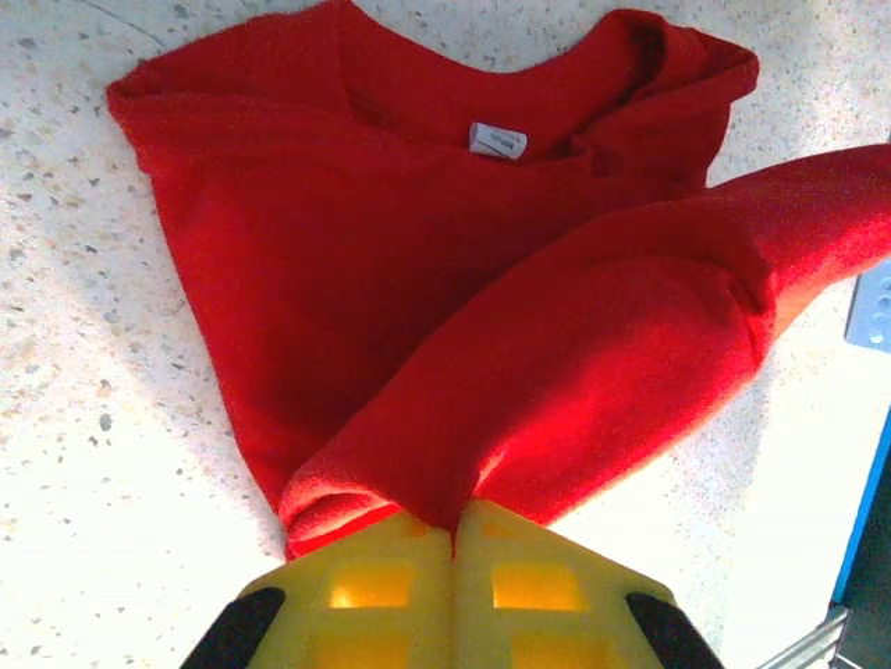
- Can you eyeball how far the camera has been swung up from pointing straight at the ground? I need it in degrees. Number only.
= 36
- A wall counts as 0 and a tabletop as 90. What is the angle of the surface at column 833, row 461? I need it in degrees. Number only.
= 90
